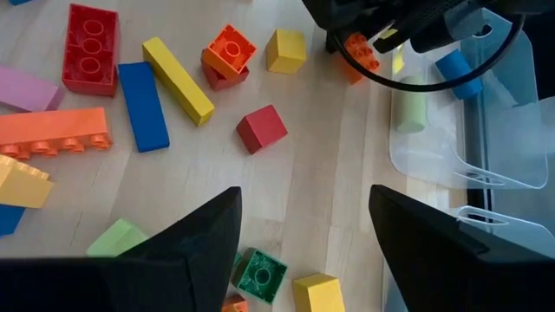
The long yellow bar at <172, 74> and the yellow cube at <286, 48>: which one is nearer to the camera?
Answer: The long yellow bar.
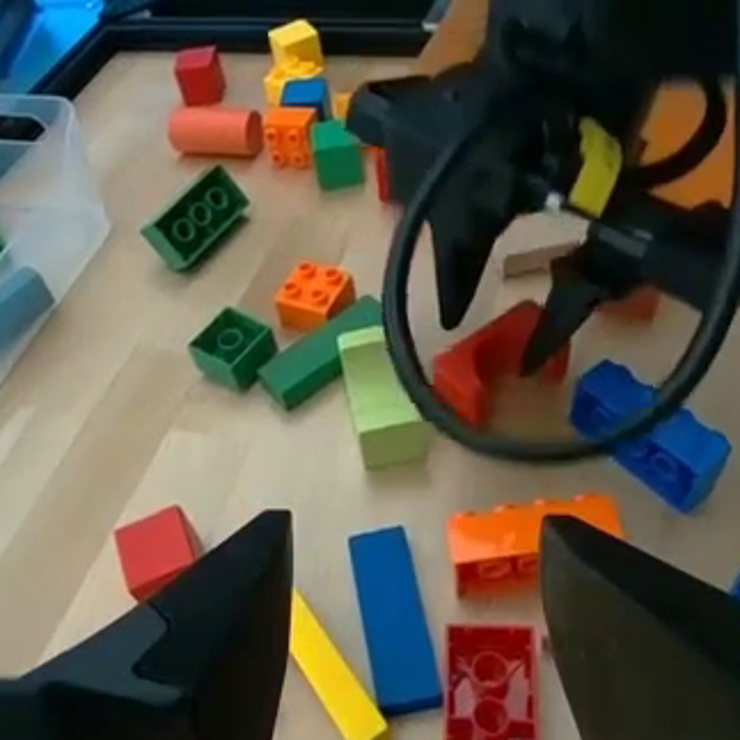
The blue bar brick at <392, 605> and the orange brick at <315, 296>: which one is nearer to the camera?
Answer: The blue bar brick.
